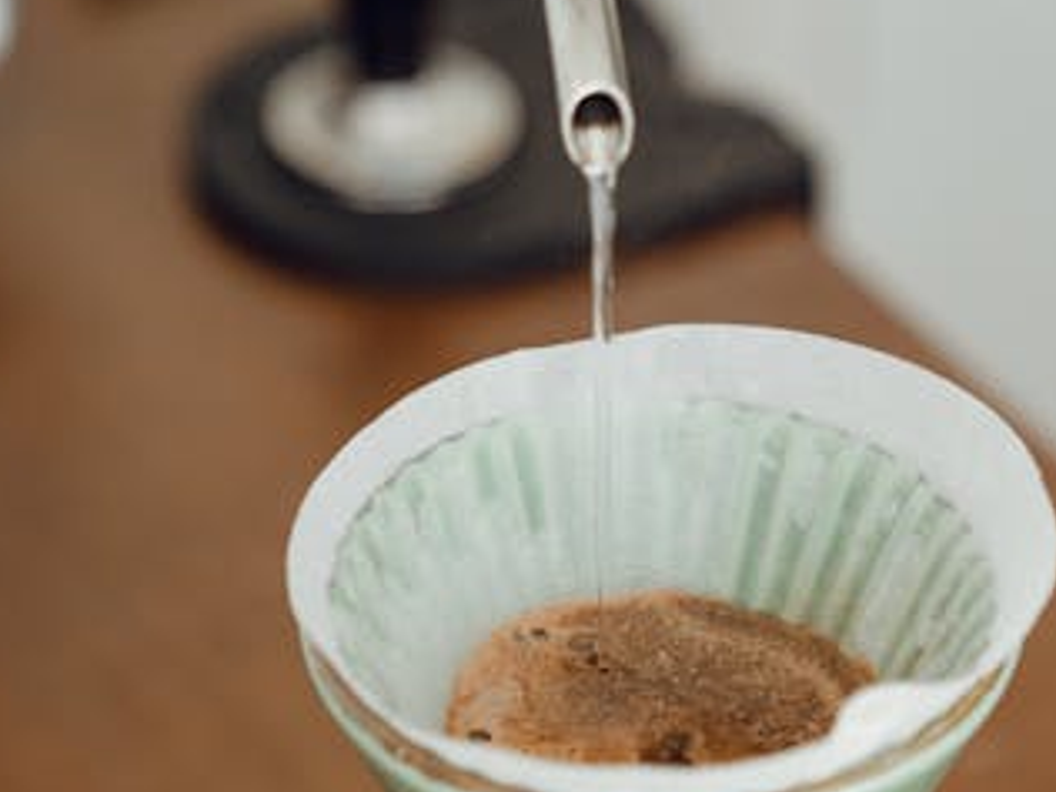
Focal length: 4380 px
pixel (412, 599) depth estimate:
667 millimeters
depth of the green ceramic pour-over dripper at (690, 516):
682 millimeters
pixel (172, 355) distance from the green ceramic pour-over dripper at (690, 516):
339 millimeters
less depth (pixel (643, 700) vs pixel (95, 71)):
pixel (643, 700)
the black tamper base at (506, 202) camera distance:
1021 millimeters
